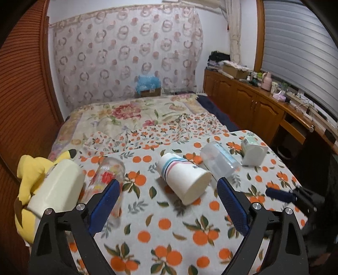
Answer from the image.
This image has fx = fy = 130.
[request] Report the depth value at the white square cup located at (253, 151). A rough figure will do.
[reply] I'd say 27 cm.
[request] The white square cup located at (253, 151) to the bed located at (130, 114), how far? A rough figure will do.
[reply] Looks like 98 cm.
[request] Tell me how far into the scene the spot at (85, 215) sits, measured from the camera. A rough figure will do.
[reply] Its depth is about 6 cm.
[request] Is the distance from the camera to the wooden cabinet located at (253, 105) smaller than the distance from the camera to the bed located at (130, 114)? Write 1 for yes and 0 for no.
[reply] 0
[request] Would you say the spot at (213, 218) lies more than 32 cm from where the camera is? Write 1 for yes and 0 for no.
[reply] 0
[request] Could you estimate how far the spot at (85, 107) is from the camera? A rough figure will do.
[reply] Somewhere near 112 cm.
